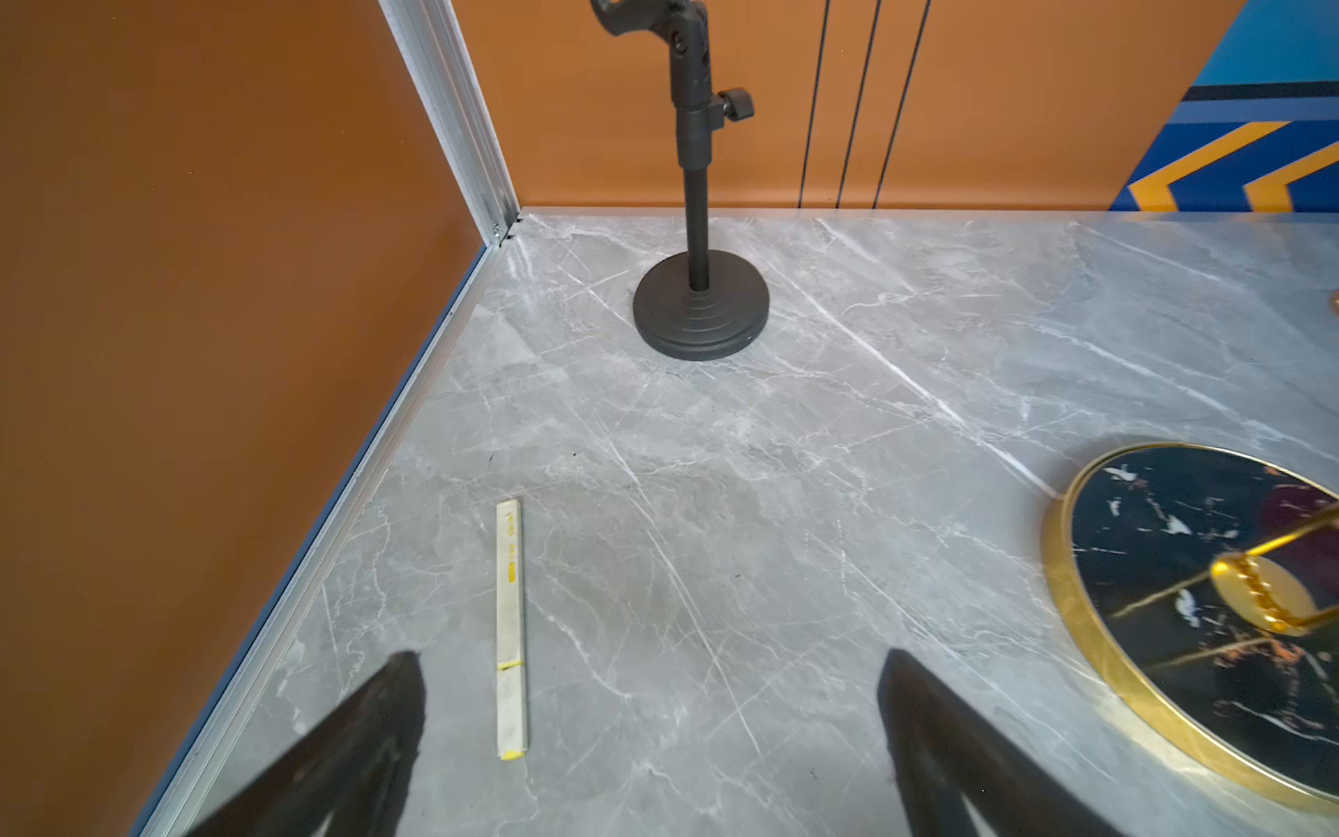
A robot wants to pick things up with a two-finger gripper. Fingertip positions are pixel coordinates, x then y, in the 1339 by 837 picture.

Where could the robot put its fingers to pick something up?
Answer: [[473, 626], [553, 590]]

